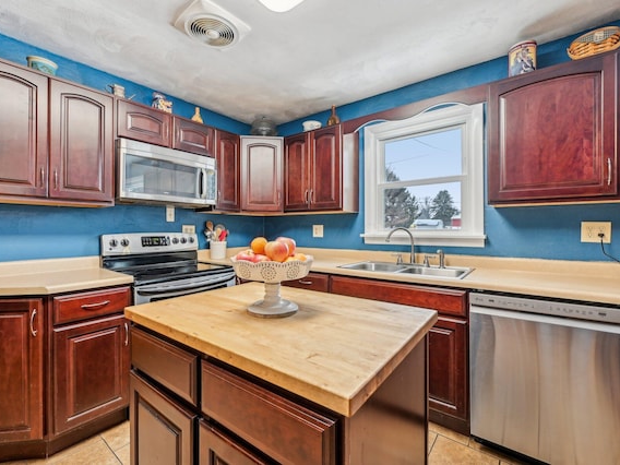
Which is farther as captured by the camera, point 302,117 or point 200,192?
point 302,117

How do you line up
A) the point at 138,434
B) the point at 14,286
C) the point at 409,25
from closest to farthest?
the point at 138,434 → the point at 14,286 → the point at 409,25

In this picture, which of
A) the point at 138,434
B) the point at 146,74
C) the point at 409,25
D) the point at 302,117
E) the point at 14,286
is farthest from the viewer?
the point at 302,117

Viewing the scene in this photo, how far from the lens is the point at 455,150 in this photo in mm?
2475

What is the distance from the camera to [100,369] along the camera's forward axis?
1.78 meters

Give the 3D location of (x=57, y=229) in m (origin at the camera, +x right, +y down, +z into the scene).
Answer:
(-1.82, -0.02, 2.15)

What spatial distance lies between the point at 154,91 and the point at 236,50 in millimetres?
1048

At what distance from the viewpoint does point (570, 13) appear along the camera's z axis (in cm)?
176

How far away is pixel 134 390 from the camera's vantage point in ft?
3.61

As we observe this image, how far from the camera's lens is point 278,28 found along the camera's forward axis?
189 cm

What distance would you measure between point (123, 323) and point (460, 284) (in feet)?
6.71

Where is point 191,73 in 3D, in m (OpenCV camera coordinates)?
(-0.95, -1.27, 2.41)

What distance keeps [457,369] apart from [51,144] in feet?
9.28

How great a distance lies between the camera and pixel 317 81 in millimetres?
2550

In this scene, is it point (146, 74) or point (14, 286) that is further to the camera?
point (146, 74)

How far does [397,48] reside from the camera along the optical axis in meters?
2.09

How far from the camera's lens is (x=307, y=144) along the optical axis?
2920 mm

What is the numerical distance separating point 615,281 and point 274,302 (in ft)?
6.31

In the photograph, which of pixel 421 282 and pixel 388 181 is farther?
pixel 388 181

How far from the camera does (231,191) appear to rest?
2999mm

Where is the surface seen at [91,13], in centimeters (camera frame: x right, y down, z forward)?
(-127, -127, 173)

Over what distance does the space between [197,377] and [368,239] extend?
86.9 inches

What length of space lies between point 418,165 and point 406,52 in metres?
0.91
